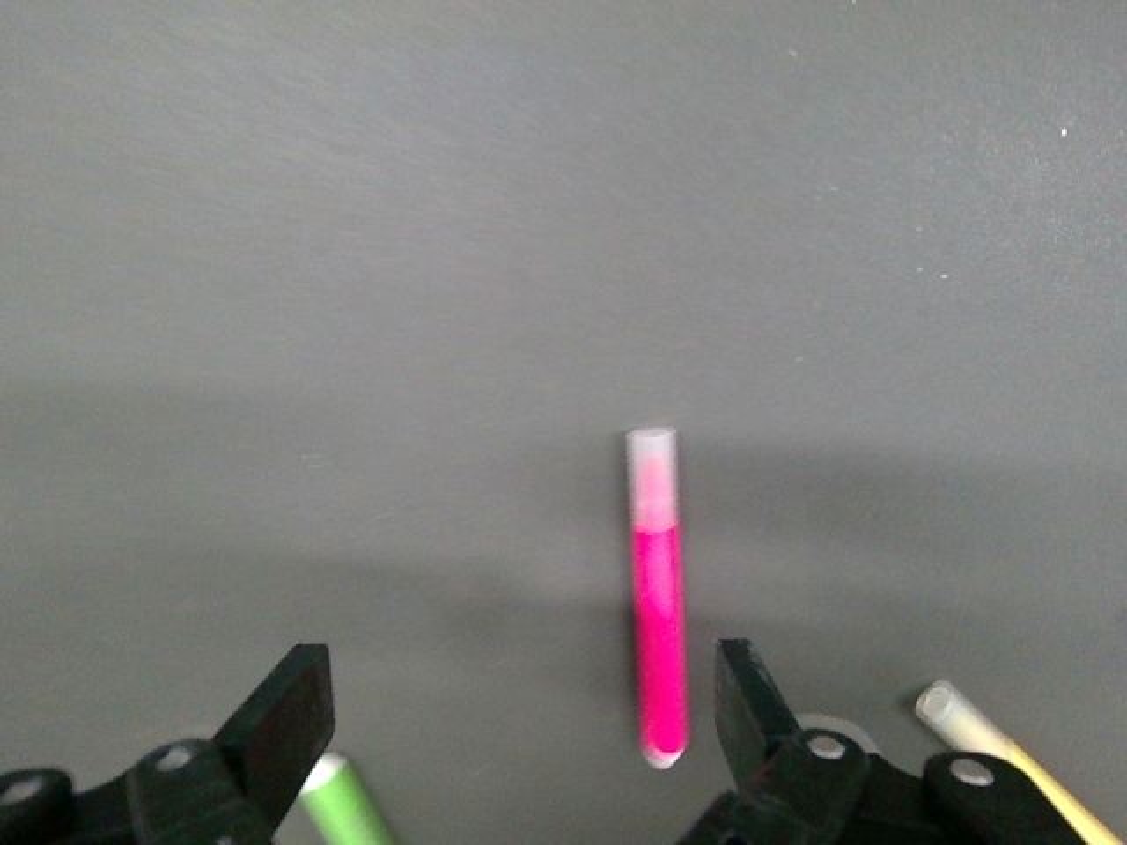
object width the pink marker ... 1.8 cm
